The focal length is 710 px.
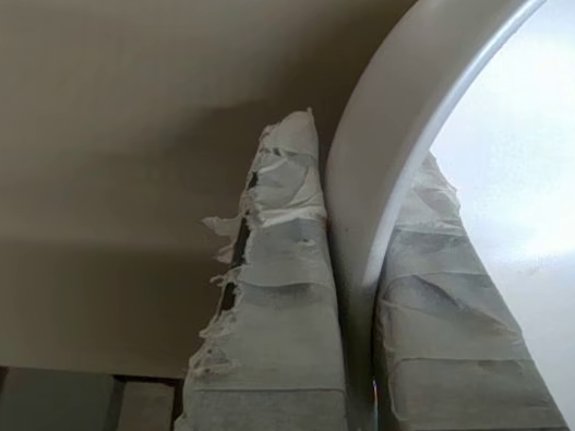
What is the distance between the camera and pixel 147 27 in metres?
0.149

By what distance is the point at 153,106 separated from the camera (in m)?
0.158

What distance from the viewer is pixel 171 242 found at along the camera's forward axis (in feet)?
0.573

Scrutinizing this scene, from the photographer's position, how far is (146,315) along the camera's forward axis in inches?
7.15

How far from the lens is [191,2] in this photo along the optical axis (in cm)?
14.9

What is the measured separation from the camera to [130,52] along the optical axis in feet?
0.494

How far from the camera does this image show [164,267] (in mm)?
177

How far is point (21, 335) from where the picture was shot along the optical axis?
17.4 cm

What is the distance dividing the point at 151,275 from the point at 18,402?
0.881m

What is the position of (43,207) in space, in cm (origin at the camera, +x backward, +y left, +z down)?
(-16.2, 5.6, -0.2)

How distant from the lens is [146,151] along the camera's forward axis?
0.533 ft

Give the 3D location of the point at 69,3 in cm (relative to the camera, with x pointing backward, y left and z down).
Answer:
(-14.2, 4.4, -4.3)

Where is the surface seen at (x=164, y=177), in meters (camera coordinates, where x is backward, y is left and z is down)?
(-0.167, 0.029, -0.009)
